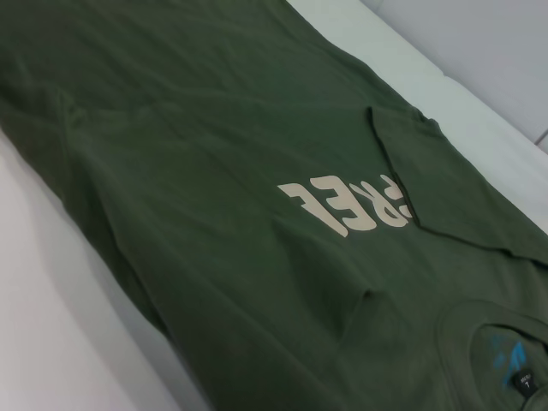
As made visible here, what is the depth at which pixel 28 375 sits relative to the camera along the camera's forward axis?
0.184 meters

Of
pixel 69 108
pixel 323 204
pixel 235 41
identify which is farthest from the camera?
pixel 235 41

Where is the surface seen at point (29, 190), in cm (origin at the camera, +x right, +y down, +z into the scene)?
(-11.1, -0.9, 24.5)

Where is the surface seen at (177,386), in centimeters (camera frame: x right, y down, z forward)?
(-3.6, 7.1, 20.9)

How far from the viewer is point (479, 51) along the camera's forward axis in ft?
2.887

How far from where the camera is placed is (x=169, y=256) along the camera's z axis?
0.230 metres

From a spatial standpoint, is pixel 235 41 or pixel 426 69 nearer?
pixel 235 41

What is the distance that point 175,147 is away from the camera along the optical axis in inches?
12.74

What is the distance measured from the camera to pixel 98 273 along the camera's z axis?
23.0 centimetres

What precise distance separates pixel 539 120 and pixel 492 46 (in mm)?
143

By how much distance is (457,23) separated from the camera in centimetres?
89.8

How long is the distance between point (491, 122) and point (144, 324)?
711mm

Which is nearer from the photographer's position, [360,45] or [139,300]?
[139,300]

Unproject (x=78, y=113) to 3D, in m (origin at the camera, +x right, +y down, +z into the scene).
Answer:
(-0.108, -0.054, 0.299)

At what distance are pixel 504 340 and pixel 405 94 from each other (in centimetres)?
40.7

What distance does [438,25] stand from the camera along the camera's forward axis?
919 millimetres

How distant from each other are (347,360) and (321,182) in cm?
15.8

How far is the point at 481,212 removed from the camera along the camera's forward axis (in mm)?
480

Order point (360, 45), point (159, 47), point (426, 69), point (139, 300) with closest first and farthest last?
point (139, 300), point (159, 47), point (360, 45), point (426, 69)

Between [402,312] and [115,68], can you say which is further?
[115,68]

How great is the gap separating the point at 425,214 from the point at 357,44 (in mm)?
401

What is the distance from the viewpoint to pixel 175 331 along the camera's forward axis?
0.218 metres

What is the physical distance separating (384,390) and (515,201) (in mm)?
393
